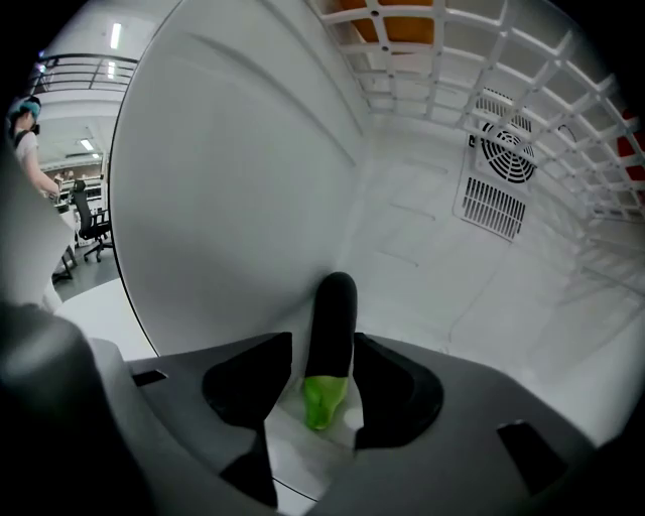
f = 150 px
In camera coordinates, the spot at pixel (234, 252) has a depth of 73 millimetres.
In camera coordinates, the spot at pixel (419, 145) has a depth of 133 millimetres.
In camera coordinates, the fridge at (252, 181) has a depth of 66 millimetres.
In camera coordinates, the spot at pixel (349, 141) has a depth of 121 millimetres.
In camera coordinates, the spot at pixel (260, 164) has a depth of 66 millimetres.
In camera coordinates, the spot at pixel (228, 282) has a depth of 75 millimetres.
